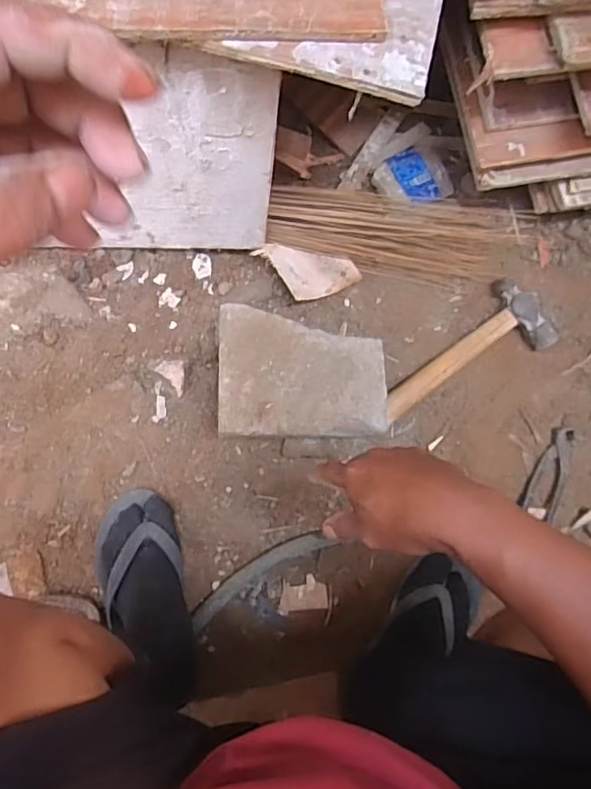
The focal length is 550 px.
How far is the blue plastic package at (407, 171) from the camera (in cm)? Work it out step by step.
Edges: (372, 176), (453, 189)
Physical size ~ 12.9 cm
Size in the image = sqrt((453 - 372)**2 + (189 - 176)**2) = 82 px
Depth = focal length * physical size / size in the image = 550 * 12.9 / 82 = 86.5 cm
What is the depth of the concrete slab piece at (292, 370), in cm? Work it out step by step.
Edges: (217, 370), (384, 370)
Physical size ~ 20.7 cm
Size in the image = 384 - 217 = 167 px
Depth = focal length * physical size / size in the image = 550 * 20.7 / 167 = 68.2 cm
